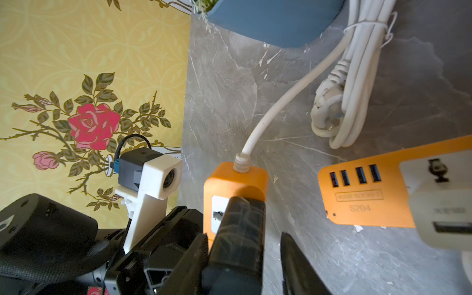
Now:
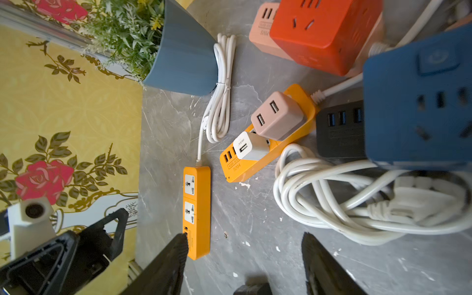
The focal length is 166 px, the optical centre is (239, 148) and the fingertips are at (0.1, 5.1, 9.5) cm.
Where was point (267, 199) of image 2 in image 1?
[403, 273]
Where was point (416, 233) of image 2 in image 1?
out of view
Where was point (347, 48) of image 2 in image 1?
out of view
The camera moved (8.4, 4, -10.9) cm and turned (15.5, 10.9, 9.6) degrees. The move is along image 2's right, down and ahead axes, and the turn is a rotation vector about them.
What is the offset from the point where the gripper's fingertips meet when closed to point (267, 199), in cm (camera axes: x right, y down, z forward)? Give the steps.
Match in image 1: (403, 273)
Lens distortion: small
With the camera's turn undone = (403, 273) rotated by (-15.5, -10.9, -9.6) degrees = (400, 296)
Disparity in x = 400 − 267 = 133 px
Pixels from centre = 400 − 239 = 161 px
Depth = (focal length × move right − pixels from centre × move ahead) / disparity = (166 × 8.4 − 161 × (-10.9)) / 133 = (1394.4 − (-1754.9)) / 133 = 3149.3 / 133 = 23.7 cm
Right of the camera ≈ 4.0 cm
Down from the camera ≈ 6.9 cm
Offset = (right, down, depth) − fingertips = (4.0, 6.9, 23.7) − (0.1, 5.1, 9.5) = (3.9, 1.8, 14.2) cm
Between the fingers? no
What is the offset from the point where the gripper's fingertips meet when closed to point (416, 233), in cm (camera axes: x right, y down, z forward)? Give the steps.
Match in image 1: out of view, so can't triangulate
Estimated depth ≈ 12.4 cm
Right of the camera ≈ 13.3 cm
Down from the camera ≈ 6.0 cm
Offset = (right, down, depth) − fingertips = (13.3, 6.0, 12.4) − (0.1, 5.1, 9.5) = (13.2, 0.9, 2.9) cm
Between the fingers? no
